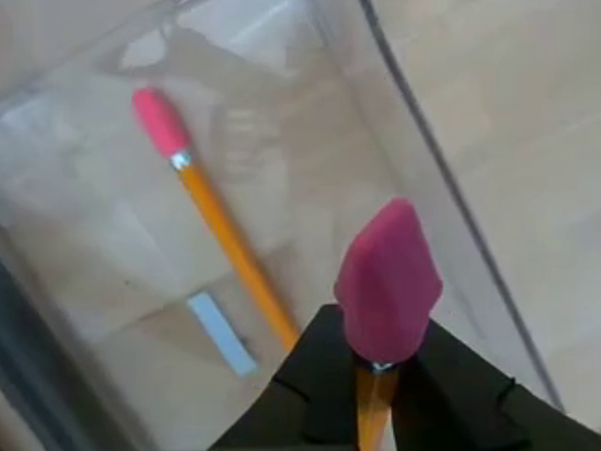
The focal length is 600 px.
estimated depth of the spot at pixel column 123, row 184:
0.23 m
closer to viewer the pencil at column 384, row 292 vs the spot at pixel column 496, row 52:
The pencil at column 384, row 292
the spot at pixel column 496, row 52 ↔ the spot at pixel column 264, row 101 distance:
0.09 m
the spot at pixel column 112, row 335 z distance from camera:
0.25 m
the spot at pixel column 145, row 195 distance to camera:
0.24 m
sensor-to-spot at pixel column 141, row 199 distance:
0.24 m
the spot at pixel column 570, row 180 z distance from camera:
0.23 m
